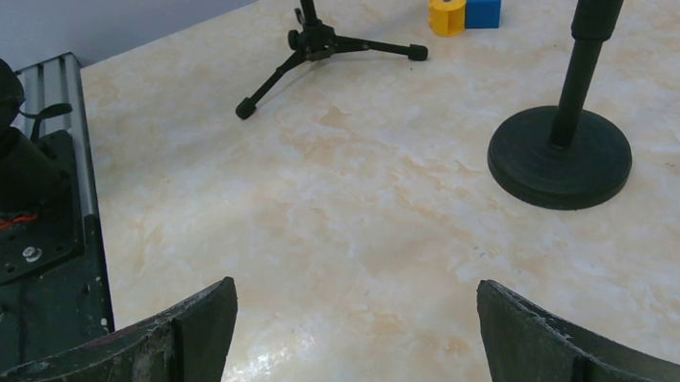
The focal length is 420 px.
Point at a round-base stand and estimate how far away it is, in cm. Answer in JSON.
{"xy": [561, 178], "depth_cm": 31.5}
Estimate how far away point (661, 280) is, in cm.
27.2
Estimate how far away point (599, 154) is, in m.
0.321
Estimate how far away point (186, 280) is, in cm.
32.8
